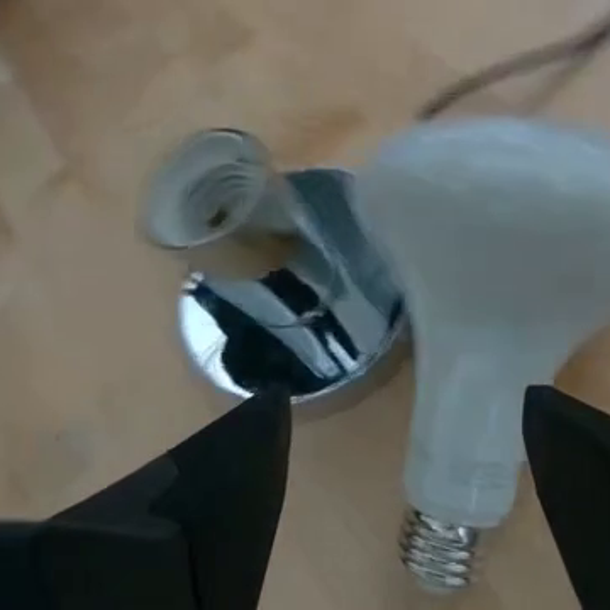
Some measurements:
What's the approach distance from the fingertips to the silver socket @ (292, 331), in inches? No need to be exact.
3in
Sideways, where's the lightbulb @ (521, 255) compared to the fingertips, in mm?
28mm to the right
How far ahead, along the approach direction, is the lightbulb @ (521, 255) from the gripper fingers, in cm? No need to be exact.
3cm
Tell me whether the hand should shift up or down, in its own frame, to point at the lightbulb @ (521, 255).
Up
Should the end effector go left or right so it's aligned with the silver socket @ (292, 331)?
Left
